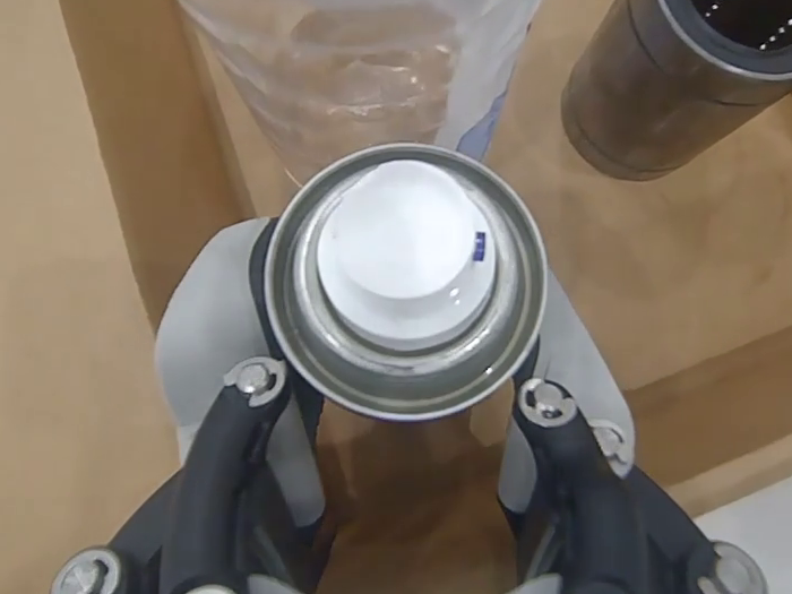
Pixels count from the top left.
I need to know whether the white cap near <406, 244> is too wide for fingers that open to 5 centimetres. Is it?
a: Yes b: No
b
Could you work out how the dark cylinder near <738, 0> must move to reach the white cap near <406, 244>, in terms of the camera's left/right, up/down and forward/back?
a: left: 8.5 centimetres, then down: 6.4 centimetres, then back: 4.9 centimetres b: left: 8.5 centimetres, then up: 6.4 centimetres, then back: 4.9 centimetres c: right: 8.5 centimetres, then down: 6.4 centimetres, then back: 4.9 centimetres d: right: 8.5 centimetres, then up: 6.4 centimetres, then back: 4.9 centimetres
a
